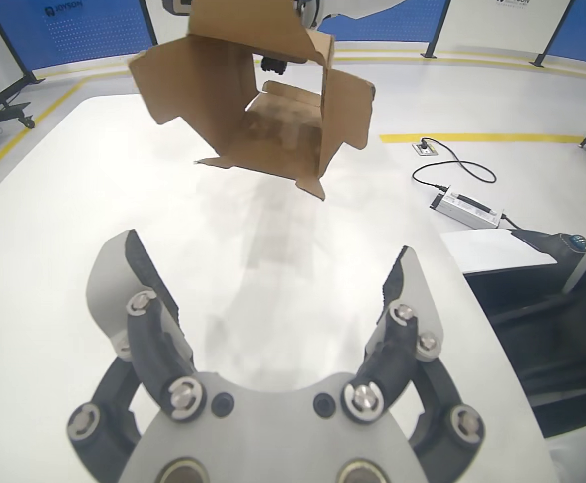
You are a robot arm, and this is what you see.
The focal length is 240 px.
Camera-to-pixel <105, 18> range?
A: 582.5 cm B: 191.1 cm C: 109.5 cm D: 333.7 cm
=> B
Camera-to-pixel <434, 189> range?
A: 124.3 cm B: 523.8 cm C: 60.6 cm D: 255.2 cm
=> A
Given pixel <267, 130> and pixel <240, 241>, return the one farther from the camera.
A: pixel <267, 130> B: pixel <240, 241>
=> B
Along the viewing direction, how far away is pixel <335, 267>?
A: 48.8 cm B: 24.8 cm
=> B
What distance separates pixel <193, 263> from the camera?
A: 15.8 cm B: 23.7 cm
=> B
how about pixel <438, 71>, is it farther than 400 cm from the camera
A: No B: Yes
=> A
